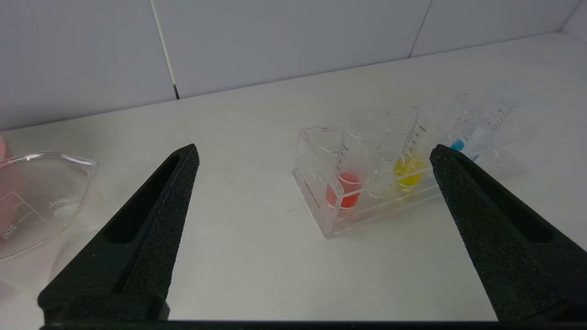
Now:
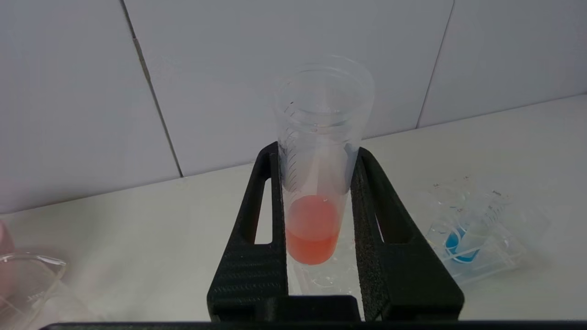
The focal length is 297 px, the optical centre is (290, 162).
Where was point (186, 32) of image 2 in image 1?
out of view
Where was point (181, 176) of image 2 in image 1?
[178, 98]
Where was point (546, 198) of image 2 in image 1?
[525, 120]
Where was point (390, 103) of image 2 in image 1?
[389, 28]
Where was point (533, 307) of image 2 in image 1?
hidden
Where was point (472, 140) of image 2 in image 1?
[461, 70]
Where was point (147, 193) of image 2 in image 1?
[144, 115]
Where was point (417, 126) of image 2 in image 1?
[410, 56]
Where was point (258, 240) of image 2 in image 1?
[270, 156]
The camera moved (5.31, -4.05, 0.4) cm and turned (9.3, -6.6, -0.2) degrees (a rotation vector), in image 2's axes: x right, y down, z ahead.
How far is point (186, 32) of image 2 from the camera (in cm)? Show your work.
Same point in image 1: out of view, so can't triangulate
Estimated depth ≈ 32.1 cm
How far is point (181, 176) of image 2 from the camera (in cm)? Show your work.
Same point in image 1: (178, 98)
Lens distortion: small
Without the rotation = (178, 98) rotated by (-9.3, 6.6, 0.2) degrees = (218, 148)
Parallax in x = 218 - 181 = 37 px
Pixels from centre = 218 - 290 = -72 px
Depth = (focal length * move right - pixels from centre * move ahead) / parallax = (297 * 5.31 - (-72) * 0.4) / 37 = (1577.07 - (-28.8)) / 37 = 1605.87 / 37 = 43.4 cm
